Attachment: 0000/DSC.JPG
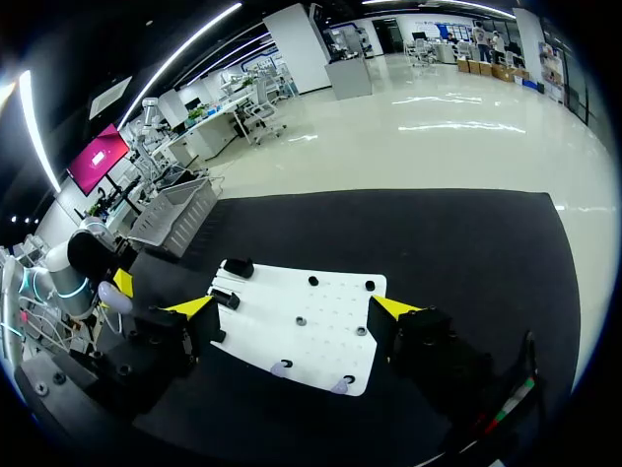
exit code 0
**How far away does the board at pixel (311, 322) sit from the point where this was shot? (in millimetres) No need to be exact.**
Approximately 255mm

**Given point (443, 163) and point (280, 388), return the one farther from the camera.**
Point (443, 163)

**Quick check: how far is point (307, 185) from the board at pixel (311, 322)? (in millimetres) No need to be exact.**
Approximately 1627mm

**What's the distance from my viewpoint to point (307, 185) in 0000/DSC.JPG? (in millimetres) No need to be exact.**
Approximately 1792mm

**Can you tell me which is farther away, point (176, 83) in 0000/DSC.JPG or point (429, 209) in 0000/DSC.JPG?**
Point (176, 83) in 0000/DSC.JPG

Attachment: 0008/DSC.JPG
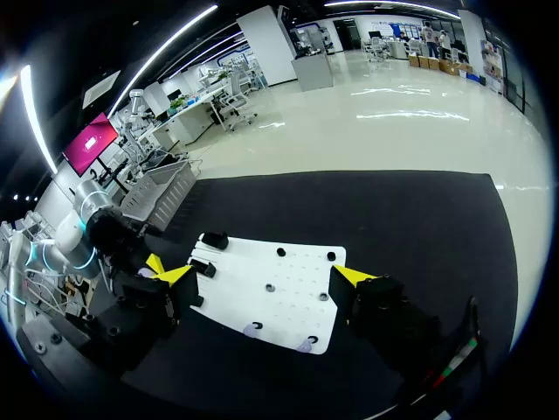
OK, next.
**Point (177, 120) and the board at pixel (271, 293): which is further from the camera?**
Point (177, 120)

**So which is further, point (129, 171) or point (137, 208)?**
Point (129, 171)

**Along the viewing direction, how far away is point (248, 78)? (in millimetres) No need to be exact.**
Approximately 4230mm

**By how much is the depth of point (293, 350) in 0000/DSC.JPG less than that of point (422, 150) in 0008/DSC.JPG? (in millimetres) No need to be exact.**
919mm

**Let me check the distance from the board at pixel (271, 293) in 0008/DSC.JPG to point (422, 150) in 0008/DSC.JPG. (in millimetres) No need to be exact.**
Approximately 1727mm

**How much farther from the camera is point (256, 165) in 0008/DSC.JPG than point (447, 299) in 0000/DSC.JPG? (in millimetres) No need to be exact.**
1744mm

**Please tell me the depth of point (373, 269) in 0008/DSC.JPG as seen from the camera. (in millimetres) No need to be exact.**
Approximately 218mm

